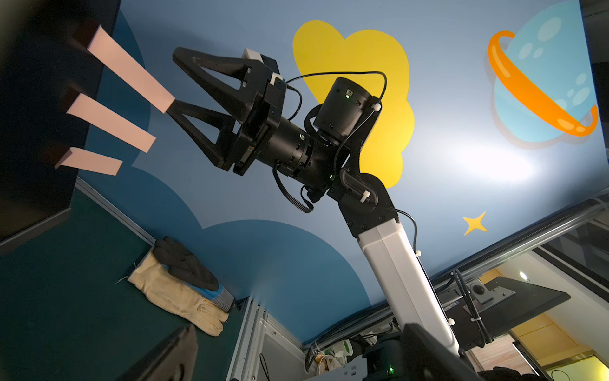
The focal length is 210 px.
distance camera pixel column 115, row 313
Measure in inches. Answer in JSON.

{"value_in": 15.2}

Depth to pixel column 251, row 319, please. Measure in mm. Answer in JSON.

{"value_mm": 635}

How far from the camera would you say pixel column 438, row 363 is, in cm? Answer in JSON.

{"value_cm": 6.8}

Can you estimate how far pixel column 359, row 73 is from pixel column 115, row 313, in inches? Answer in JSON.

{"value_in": 24.3}

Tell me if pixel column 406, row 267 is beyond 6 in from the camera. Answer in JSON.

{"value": true}

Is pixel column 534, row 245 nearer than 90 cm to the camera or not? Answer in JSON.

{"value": true}

